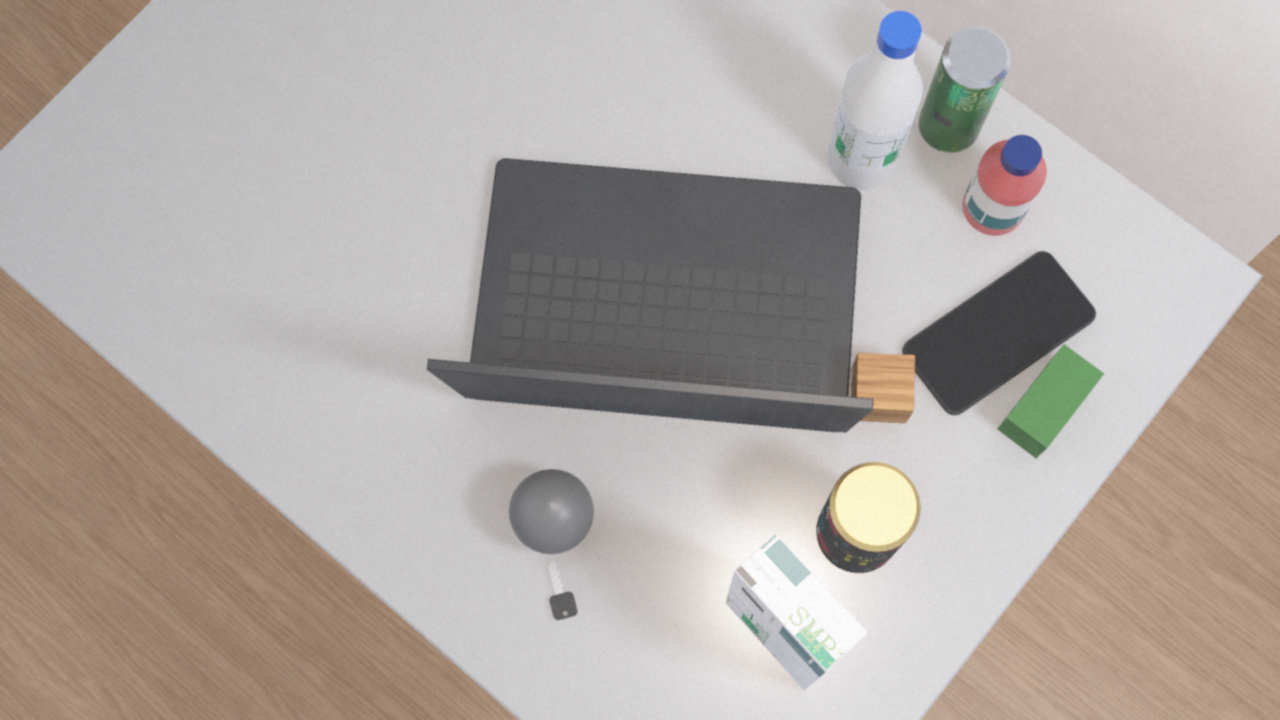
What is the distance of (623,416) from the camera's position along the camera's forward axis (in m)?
1.29

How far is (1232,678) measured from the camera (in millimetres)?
1953

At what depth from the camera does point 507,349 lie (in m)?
1.30

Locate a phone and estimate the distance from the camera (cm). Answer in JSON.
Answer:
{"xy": [999, 332], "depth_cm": 129.8}

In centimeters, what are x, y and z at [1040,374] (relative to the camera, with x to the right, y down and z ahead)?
(31.8, 1.2, 125.6)

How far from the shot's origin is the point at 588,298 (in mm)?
1308

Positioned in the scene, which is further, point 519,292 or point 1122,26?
point 1122,26

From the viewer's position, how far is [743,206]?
4.358ft

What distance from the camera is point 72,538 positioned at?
6.646 feet

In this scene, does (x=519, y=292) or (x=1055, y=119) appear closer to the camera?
(x=519, y=292)

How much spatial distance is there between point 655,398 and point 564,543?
0.15 m

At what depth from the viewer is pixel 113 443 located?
2059 mm

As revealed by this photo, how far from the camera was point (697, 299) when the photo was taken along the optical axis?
1306mm

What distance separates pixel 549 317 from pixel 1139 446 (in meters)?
1.03

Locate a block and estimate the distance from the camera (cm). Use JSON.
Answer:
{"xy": [885, 385], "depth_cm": 125.0}

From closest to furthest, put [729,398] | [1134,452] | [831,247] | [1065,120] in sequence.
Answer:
[729,398] < [831,247] < [1065,120] < [1134,452]

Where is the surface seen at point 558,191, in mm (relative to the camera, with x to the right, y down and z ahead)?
(-69, -142, 1335)

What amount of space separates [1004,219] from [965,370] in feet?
0.42

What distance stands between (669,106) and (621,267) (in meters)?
0.16
